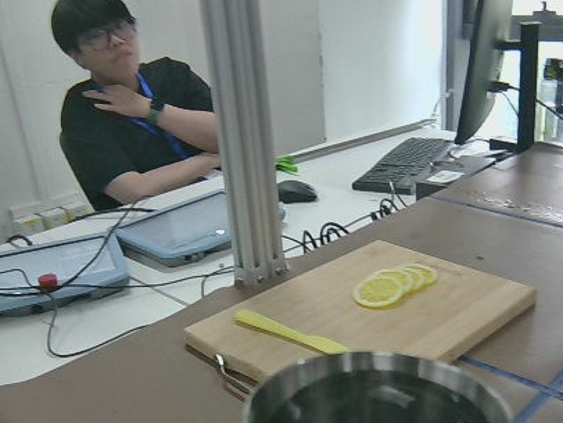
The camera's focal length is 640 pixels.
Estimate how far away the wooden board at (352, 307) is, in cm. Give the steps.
Physical size ≈ 38.6 cm
Endpoints: (194, 323), (535, 289)
Apparent size = √((535 - 194)² + (323 - 289)²) = 343 px
Distance from the camera = focal length · physical size / apparent size = 640 · 38.6 / 343 = 72.0 cm
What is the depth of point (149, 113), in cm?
171.5
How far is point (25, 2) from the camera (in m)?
2.331
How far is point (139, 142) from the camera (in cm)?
173.1
